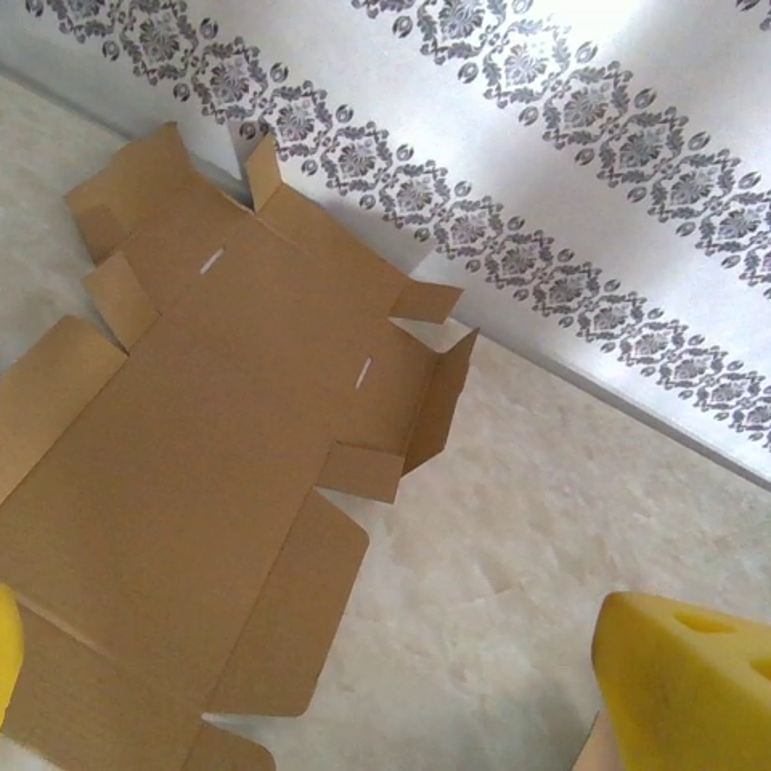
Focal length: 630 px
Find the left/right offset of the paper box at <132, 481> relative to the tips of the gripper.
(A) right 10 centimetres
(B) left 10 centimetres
(B)
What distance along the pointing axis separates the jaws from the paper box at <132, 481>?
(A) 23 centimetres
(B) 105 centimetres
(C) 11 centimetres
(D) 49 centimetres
(A)
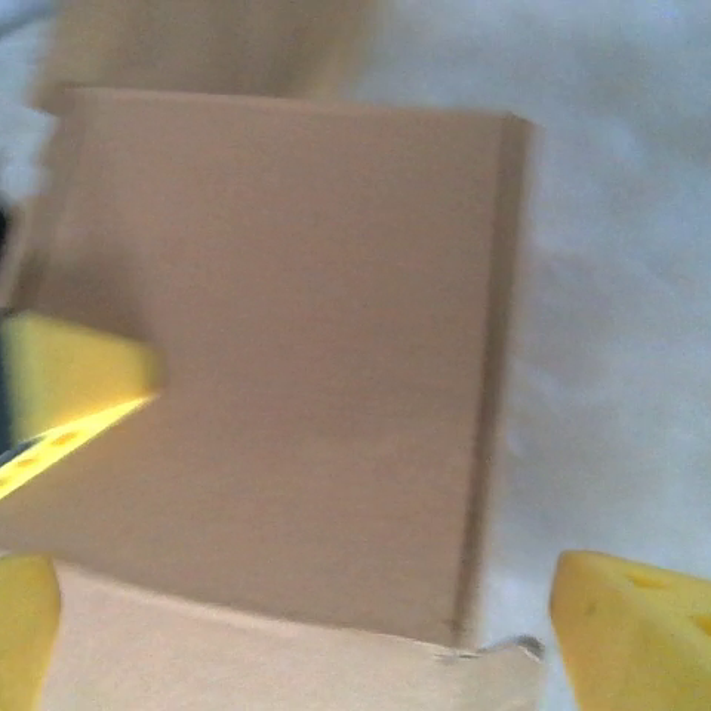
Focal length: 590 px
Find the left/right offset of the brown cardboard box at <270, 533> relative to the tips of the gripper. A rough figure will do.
Left 1 centimetre.
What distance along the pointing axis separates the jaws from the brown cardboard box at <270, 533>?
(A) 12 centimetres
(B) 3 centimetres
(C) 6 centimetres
(C)
